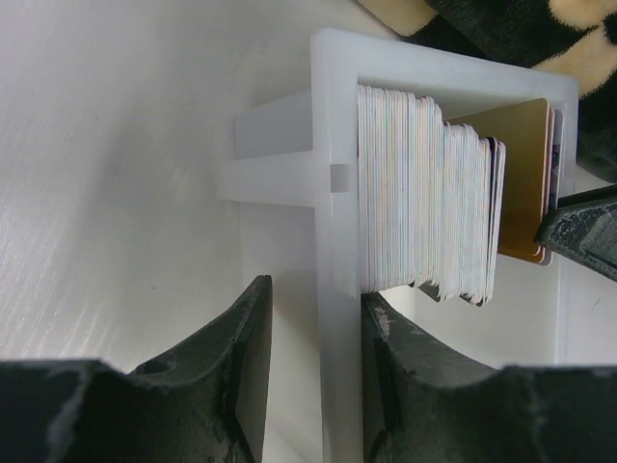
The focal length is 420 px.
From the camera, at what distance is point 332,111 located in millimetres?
98

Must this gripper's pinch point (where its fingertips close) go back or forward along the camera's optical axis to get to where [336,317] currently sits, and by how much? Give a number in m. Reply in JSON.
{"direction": "back", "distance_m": 0.045}

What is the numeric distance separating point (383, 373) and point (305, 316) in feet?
0.17

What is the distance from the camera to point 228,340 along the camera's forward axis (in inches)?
3.44

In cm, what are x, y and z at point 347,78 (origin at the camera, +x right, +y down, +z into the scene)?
(0.9, -3.7, 10.0)

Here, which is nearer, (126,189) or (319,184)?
(319,184)

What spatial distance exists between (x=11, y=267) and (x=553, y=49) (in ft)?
0.74

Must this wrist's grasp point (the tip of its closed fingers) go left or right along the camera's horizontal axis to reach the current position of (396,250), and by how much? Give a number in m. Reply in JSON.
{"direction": "right", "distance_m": 0.023}

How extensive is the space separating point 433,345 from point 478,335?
0.436 feet

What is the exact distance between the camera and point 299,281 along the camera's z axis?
12.7 cm

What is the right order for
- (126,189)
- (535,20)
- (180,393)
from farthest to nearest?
(535,20), (126,189), (180,393)

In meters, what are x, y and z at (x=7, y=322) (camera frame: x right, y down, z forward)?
(-0.095, 0.029, 0.132)

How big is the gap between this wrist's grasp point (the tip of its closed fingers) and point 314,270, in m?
0.03

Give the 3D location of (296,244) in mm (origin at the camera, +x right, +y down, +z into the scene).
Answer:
(-4, 4, 126)

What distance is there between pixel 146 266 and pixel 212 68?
0.08 meters

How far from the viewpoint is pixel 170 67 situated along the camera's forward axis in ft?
0.50

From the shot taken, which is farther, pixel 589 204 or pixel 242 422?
pixel 589 204

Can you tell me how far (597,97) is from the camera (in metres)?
0.20

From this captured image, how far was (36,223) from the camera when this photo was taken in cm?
13.4

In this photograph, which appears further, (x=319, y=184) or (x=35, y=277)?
(x=35, y=277)

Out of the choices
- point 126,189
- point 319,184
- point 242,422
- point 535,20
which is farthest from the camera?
point 535,20

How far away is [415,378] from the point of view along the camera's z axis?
6.2cm

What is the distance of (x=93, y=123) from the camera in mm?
140

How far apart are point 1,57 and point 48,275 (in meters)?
0.07

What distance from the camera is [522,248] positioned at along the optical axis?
14.4 centimetres

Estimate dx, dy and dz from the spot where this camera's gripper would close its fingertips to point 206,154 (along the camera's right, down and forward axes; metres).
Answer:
(-0.041, -0.049, 0.013)

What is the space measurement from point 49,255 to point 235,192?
0.06 meters
